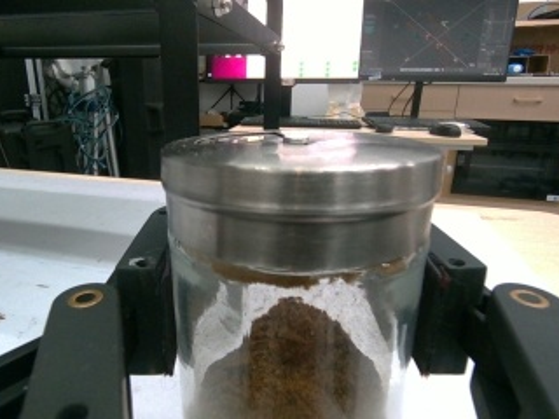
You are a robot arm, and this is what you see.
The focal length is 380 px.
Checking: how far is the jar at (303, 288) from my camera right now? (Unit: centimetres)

Roughly 5.1 centimetres.

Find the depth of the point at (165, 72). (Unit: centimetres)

Depth: 14.2 centimetres.

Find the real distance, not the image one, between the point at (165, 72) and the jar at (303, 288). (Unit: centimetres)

The distance is about 12.1 centimetres.

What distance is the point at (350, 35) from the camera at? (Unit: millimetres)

1424 millimetres.

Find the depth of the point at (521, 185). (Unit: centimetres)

Somewhere near 237.6 centimetres.

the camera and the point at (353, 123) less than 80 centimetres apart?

no

